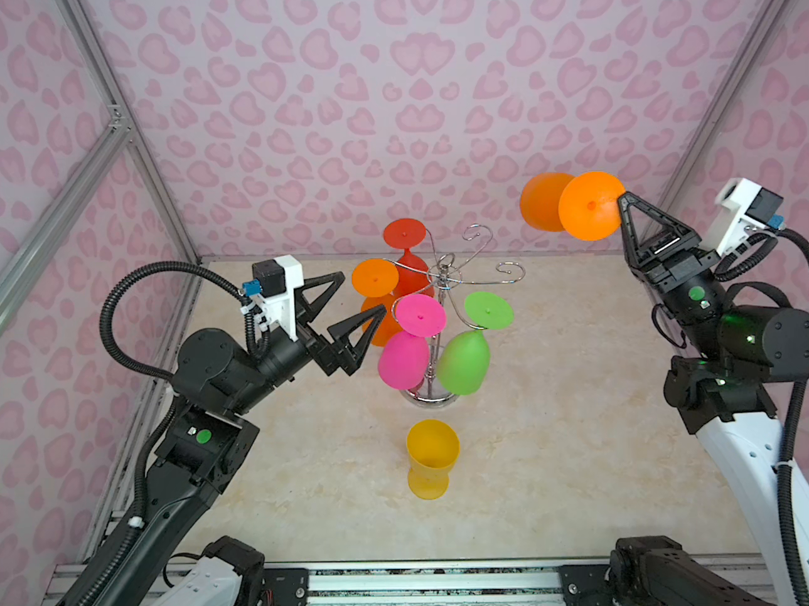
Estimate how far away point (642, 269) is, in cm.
50.2
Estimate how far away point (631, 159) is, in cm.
105.7
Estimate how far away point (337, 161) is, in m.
1.054
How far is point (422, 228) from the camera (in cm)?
82.0
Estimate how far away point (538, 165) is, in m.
1.065
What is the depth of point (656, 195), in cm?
113.2
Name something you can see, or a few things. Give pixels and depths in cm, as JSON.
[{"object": "pink wine glass", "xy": [420, 317], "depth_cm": 68.9}, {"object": "red wine glass", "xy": [406, 234], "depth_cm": 81.5}]
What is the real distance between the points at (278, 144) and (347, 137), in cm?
15.2
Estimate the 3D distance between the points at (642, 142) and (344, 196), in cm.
67.5
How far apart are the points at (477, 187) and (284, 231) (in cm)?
49.5
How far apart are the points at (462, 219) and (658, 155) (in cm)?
45.4
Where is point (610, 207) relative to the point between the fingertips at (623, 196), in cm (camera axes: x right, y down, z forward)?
-1.2, 1.2, 0.4
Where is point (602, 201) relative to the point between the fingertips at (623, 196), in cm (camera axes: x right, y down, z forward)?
-2.2, 0.5, 0.3
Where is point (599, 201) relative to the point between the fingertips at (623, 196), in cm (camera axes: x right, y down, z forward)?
-2.5, 0.5, 0.3
